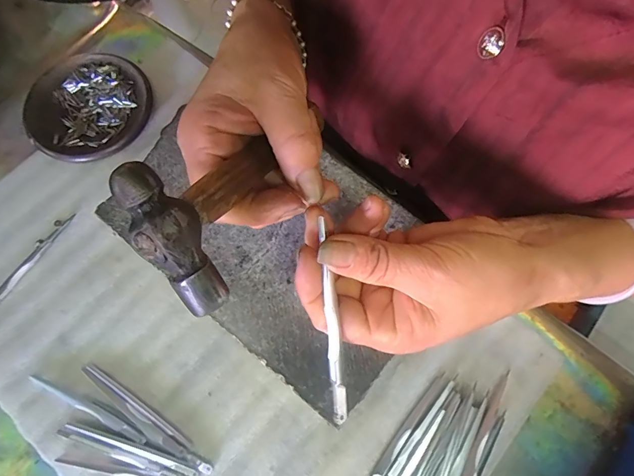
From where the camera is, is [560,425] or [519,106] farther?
[560,425]

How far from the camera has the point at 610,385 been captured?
0.32 meters

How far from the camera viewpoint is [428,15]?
0.687 feet

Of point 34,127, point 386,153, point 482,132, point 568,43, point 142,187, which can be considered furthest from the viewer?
point 34,127

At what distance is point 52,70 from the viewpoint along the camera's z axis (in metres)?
0.37

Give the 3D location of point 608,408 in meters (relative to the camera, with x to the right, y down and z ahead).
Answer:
(0.226, 0.133, 0.315)

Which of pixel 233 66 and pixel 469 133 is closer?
pixel 233 66

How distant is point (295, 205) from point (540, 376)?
10.19 inches

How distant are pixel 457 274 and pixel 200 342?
0.693 feet

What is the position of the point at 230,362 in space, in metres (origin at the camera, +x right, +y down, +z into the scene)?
(-0.069, 0.098, 0.303)

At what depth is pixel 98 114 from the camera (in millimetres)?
358

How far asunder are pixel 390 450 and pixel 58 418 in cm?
24.9

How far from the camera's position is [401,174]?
11.89 inches

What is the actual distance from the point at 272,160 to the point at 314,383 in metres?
0.14

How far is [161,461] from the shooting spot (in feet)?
0.91

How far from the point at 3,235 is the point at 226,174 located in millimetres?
276

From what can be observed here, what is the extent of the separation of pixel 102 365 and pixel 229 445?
0.12 meters

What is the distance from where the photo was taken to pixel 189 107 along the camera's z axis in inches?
7.44

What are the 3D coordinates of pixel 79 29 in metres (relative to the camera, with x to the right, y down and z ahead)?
(-0.254, -0.222, 0.402)

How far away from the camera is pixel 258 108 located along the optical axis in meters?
0.19

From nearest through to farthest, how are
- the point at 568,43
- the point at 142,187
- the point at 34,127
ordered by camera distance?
1. the point at 142,187
2. the point at 568,43
3. the point at 34,127

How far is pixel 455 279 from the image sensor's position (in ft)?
0.60

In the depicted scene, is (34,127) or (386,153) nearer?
(386,153)
